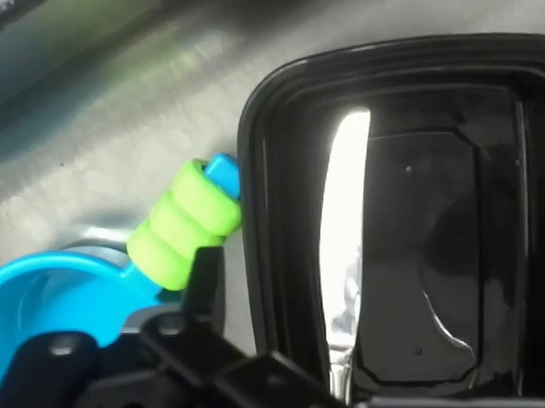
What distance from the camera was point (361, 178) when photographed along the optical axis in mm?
282

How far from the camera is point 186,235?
266mm

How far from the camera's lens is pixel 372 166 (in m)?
0.285

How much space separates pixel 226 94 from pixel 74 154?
84mm

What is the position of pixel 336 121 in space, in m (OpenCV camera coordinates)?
(0.029, -0.038, 0.276)

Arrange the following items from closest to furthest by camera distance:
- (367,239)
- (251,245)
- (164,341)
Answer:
(164,341), (251,245), (367,239)

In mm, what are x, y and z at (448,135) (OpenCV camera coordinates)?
(81, -31, 275)

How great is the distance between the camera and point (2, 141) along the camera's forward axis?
0.303 m

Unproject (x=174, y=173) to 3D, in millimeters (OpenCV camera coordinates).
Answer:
(-49, -15, 304)

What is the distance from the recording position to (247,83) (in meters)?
0.289

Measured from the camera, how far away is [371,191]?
0.290 metres

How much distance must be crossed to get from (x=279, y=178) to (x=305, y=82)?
0.150ft

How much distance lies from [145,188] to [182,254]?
5.3cm

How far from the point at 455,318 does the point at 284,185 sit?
4.49 inches

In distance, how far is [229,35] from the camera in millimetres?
283

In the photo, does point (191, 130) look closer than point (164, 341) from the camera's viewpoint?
No

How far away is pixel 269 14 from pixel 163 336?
201 mm

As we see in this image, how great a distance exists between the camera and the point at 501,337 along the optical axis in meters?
0.303

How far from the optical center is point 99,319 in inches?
12.85

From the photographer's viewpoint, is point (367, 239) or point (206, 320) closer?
point (206, 320)

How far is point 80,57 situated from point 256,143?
0.333 feet

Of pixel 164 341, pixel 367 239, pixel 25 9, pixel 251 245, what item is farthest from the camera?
pixel 367 239

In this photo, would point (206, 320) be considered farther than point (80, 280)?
No
